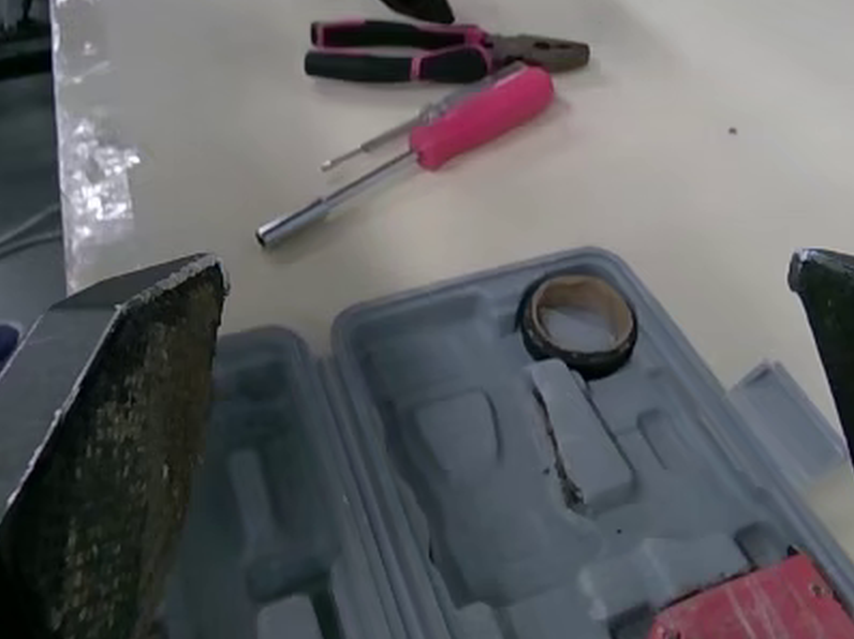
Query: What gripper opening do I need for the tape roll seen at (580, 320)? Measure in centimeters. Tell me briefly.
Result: Looks like 4.3 cm.
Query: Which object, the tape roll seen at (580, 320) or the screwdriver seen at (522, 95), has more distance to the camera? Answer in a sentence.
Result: The screwdriver, it's more distant.
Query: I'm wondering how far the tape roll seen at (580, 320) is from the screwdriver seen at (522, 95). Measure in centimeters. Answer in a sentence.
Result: It comes to 13.7 cm.
